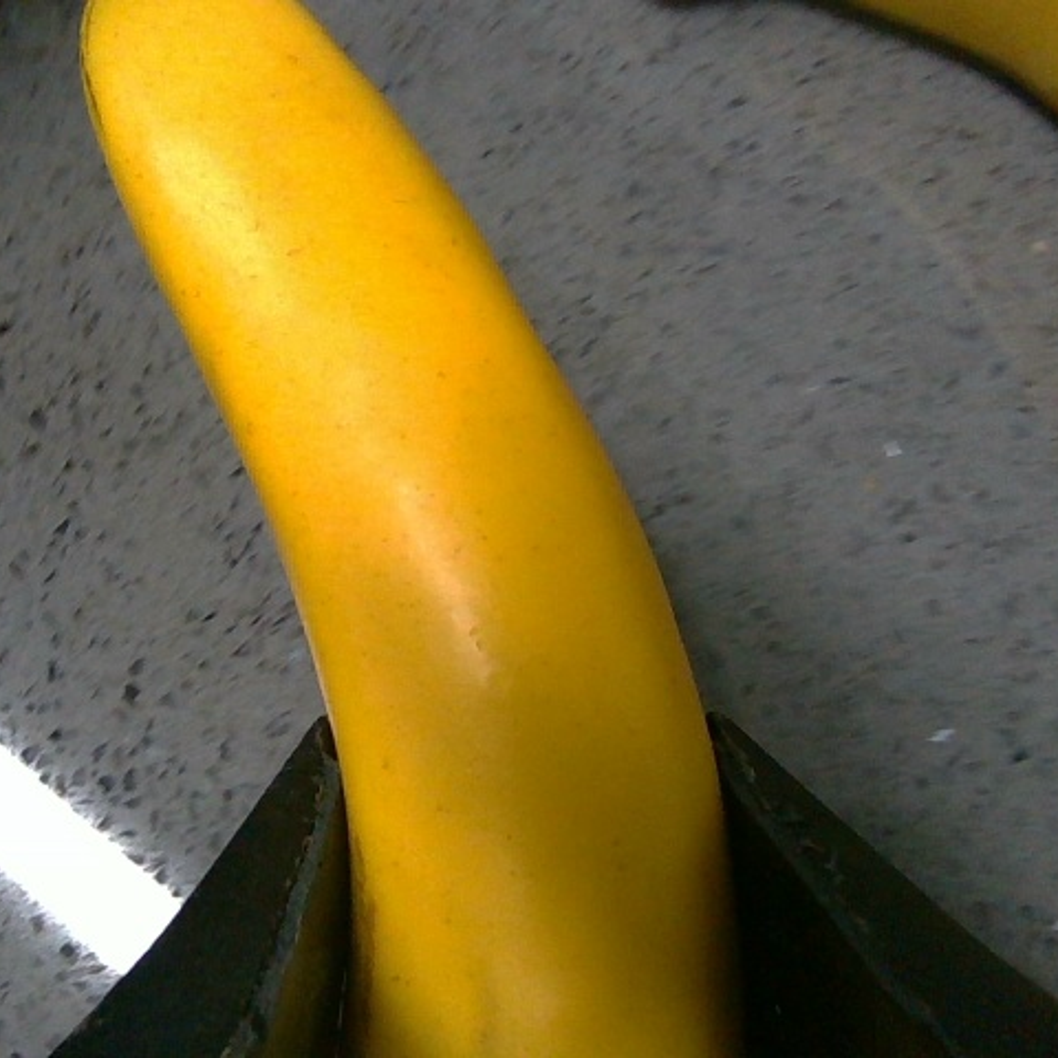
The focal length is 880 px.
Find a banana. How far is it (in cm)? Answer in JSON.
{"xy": [439, 574], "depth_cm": 7.5}
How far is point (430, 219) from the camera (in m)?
0.085
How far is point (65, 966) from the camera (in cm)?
11.4
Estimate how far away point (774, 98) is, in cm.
16.2
